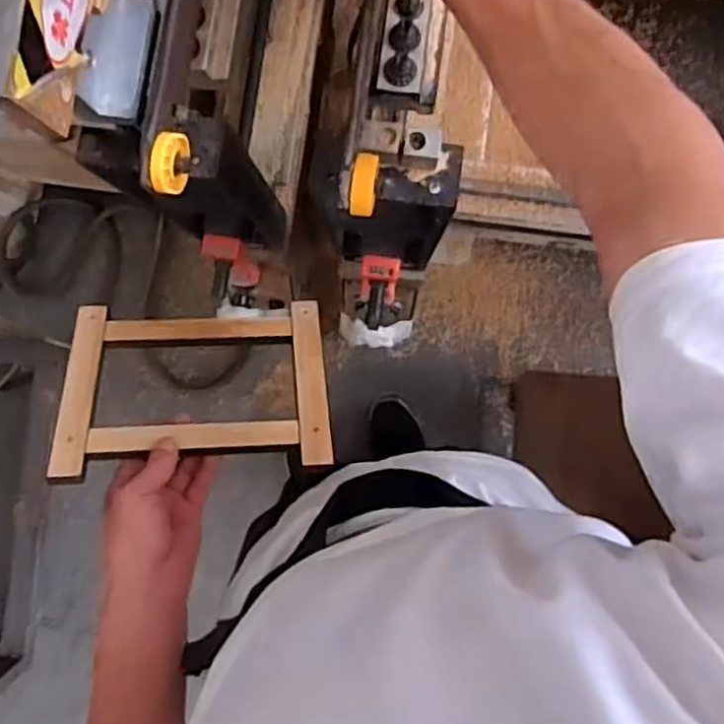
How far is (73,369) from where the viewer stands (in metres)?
0.645

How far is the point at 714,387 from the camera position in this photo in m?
0.277

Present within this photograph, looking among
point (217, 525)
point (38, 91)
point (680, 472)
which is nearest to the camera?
point (680, 472)

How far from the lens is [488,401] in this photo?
153.9 centimetres

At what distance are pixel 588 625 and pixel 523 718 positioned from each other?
1.43 inches

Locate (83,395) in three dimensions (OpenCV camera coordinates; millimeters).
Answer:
(-252, 27, 633)

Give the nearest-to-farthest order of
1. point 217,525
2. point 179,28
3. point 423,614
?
point 423,614, point 179,28, point 217,525

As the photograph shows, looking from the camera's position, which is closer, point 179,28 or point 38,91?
point 38,91

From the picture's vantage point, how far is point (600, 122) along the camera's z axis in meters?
0.350

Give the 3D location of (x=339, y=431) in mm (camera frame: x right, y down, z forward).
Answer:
(-53, 138, 1547)

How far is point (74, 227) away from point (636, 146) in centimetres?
145.2

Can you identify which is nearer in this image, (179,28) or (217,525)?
(179,28)

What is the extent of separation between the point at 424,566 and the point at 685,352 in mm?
152

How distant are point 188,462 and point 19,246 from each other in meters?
1.123

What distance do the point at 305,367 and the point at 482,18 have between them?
1.221 feet

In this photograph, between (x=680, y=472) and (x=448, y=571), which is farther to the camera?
(x=448, y=571)

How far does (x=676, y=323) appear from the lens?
29.9 centimetres

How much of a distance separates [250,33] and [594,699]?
3.100ft

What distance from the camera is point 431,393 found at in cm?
154.6

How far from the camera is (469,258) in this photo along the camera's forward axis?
152.2 cm

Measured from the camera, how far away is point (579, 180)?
376 millimetres

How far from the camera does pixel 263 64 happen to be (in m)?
0.978

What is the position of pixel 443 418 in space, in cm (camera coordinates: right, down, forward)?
(17.0, 10.8, 154.9)
